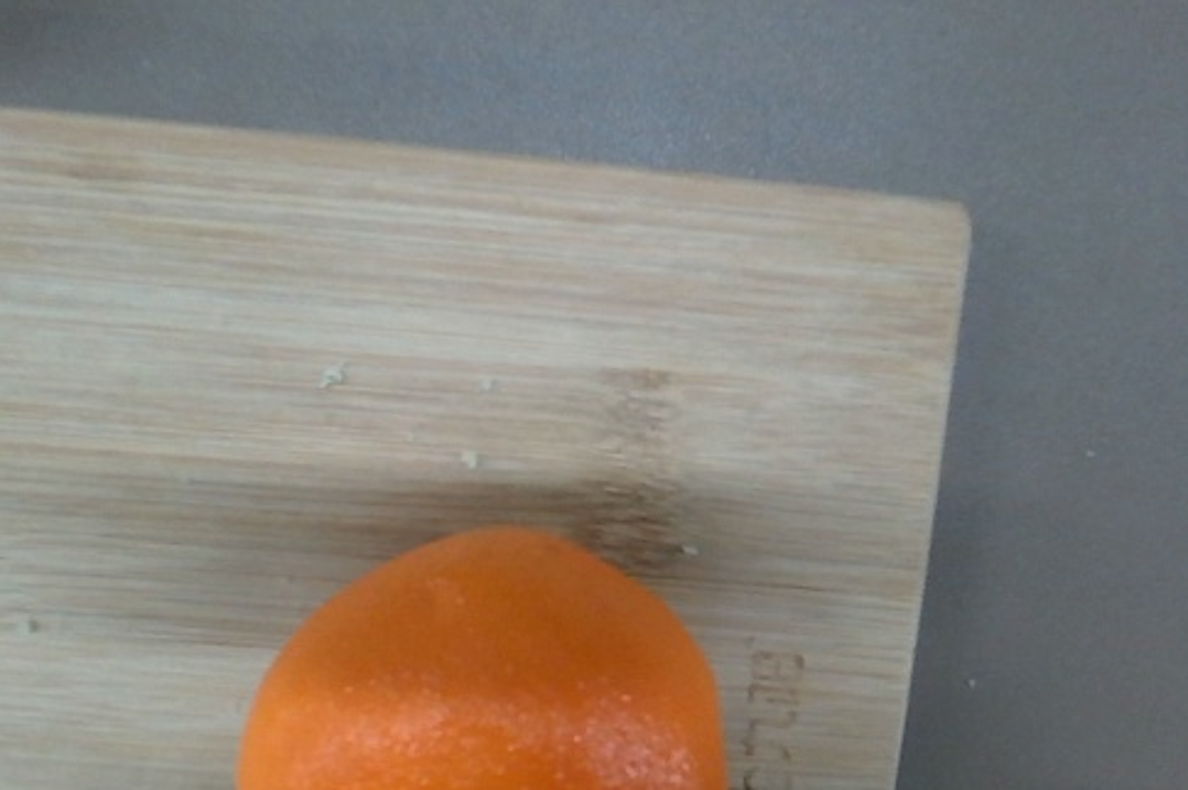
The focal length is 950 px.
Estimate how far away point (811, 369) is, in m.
0.170
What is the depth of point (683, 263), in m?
0.167
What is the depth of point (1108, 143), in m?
0.181
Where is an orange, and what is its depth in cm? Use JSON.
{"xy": [479, 778], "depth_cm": 11.9}
